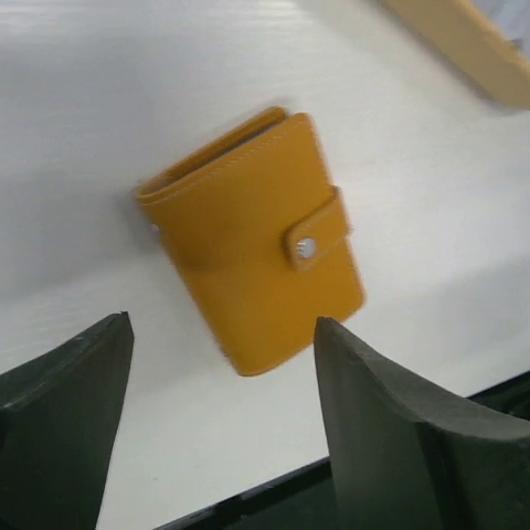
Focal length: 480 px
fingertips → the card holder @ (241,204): 5.9 cm.
